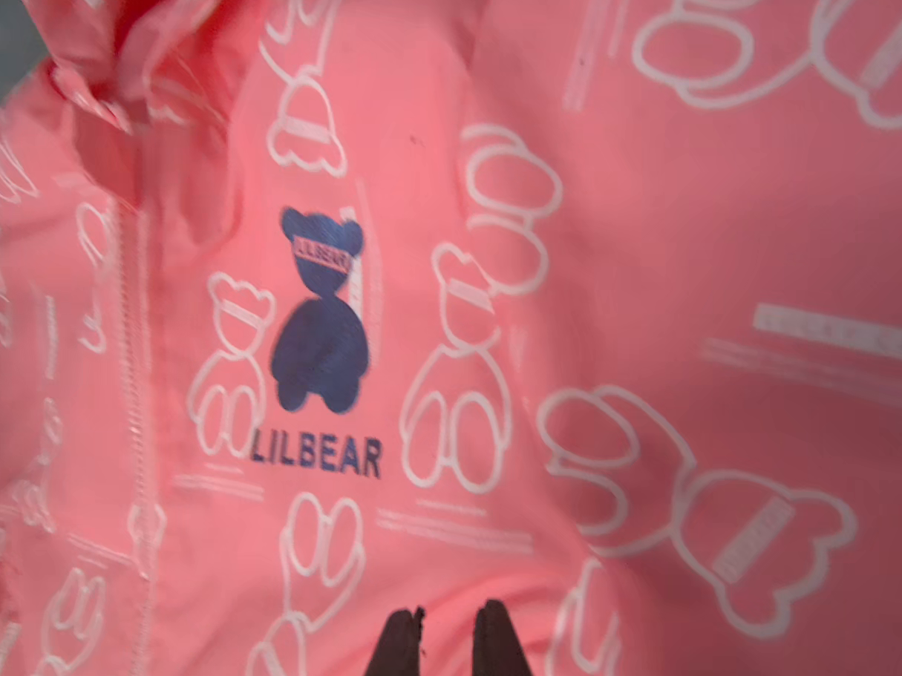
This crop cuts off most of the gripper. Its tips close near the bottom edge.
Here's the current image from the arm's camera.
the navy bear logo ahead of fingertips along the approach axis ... 91 mm.
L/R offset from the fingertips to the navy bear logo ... 42 mm left.
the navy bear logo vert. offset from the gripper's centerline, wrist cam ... 18 mm up.
